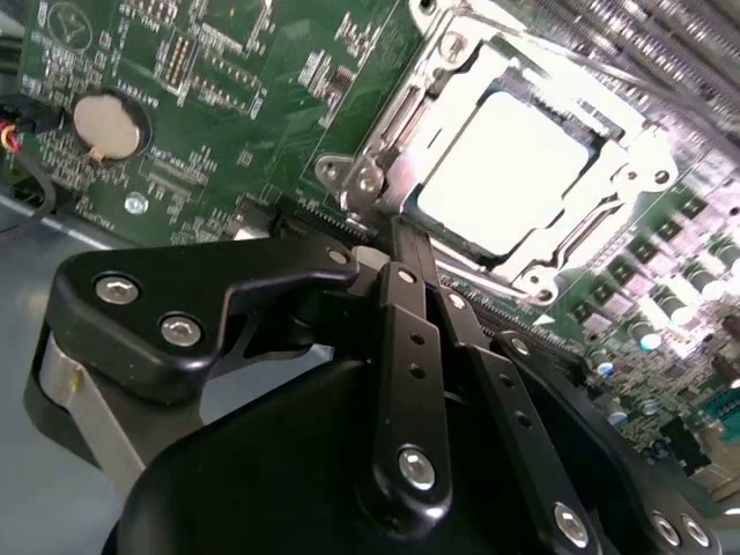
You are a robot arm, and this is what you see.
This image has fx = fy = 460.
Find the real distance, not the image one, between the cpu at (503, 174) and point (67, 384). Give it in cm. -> About 12.4 cm.
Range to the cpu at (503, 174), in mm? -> Maybe 142 mm.
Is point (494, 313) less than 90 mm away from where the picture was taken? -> No
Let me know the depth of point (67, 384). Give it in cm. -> Roughly 7.3 cm.
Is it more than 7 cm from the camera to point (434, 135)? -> Yes
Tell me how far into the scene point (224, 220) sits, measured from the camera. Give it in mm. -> Estimated at 163 mm.
